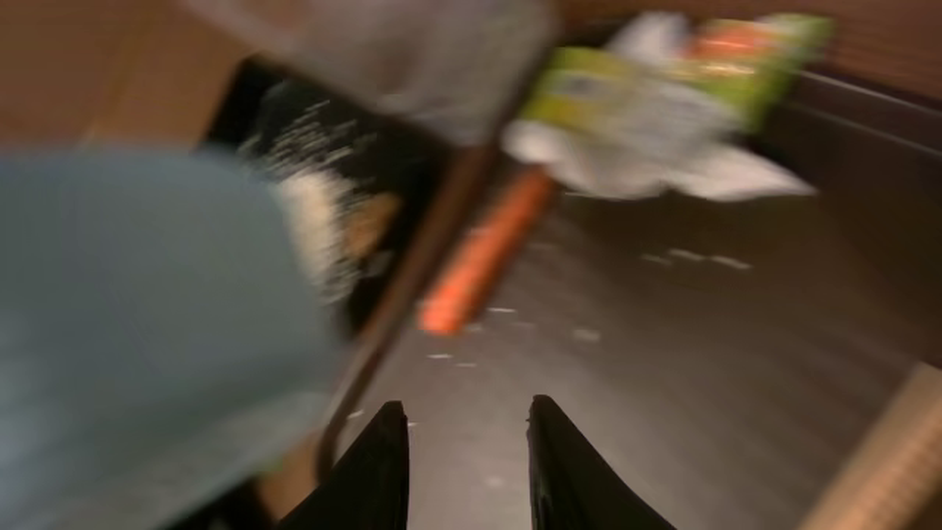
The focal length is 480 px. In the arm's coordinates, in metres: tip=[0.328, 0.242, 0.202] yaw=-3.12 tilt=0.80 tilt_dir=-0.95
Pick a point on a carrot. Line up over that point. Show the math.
Carrot: pixel (489, 243)
Where the gripper would land: (650, 389)
Gap right in the picture ~ -0.091 m
Gap up in the picture ~ 0.091 m
Picture right, in the arm's axes = (cos(yaw), sin(yaw)) = (cos(-3.12), sin(-3.12)) = (-1.000, -0.022)
Picture up, in the arm's axes = (-sin(yaw), cos(yaw)) = (0.022, -1.000)
Move = gap right * picture right + gap up * picture up = -0.091 * (-1.000, -0.022) + 0.091 * (0.022, -1.000) = (0.093, -0.089) m
Target = tip + move = (0.328, 0.242) + (0.093, -0.089) = (0.421, 0.153) m
Distance to move = sqrt(0.093**2 + (-0.089)**2) = 0.129 m
Lined up before moving (within 0.02 m)? 0.129 >= 0.02, so no
